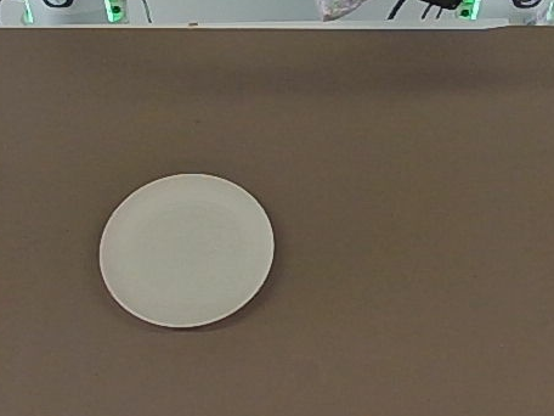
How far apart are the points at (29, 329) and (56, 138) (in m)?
0.303
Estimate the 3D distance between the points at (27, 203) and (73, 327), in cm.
20.7
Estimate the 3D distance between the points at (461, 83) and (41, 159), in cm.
65.1
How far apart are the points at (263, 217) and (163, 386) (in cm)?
25.4
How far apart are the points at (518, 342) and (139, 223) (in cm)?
51.7
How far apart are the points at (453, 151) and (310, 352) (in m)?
0.382
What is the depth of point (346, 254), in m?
1.000
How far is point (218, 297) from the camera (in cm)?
95.4
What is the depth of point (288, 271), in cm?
98.2
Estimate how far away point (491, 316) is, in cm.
95.2
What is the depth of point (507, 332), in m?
0.941
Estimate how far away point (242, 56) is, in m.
1.210
